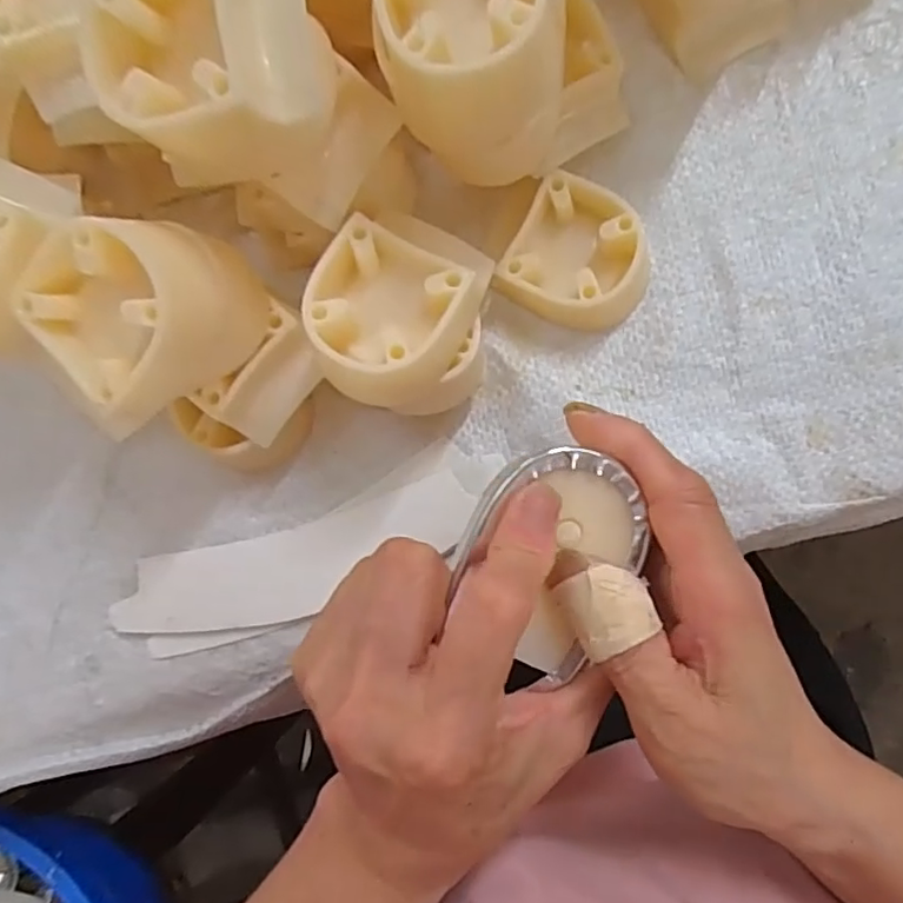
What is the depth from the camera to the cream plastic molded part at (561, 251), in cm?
25.7
